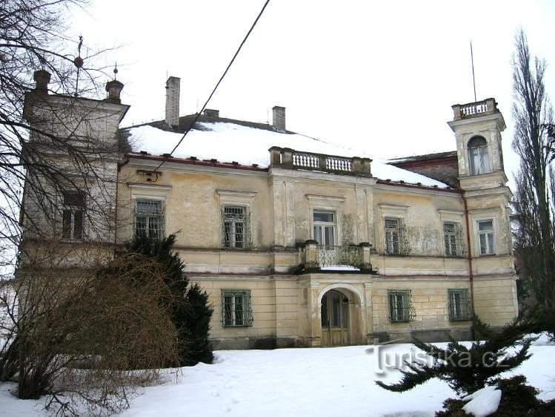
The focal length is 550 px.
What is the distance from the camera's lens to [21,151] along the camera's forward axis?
9.14 m

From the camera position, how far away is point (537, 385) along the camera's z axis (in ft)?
34.6

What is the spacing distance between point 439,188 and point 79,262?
18.2 metres

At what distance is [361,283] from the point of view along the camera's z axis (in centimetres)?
2137

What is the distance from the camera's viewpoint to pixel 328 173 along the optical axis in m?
22.2

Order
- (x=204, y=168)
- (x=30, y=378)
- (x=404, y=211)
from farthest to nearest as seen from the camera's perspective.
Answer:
1. (x=404, y=211)
2. (x=204, y=168)
3. (x=30, y=378)

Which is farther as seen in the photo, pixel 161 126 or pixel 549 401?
pixel 161 126

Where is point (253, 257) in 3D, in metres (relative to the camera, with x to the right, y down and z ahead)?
(-0.89, 1.85, 20.78)

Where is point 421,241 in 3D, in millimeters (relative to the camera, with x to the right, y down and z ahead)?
(6401, 1461, 24543)

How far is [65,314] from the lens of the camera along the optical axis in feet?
29.4

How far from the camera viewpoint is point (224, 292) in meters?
20.2

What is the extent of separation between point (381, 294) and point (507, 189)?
781cm

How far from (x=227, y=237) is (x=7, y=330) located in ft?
38.2

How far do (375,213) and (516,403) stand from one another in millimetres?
16352

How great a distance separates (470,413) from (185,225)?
1406cm

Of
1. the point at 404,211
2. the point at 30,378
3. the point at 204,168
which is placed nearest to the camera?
the point at 30,378

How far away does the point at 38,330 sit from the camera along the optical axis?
895cm

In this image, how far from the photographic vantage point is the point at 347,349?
1865 cm

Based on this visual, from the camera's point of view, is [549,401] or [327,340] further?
[327,340]

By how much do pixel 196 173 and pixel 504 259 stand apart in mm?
14238

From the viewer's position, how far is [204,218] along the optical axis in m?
20.3

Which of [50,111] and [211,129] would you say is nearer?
[50,111]

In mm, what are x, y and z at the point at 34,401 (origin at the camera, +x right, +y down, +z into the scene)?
(-4095, 3240, 9339)
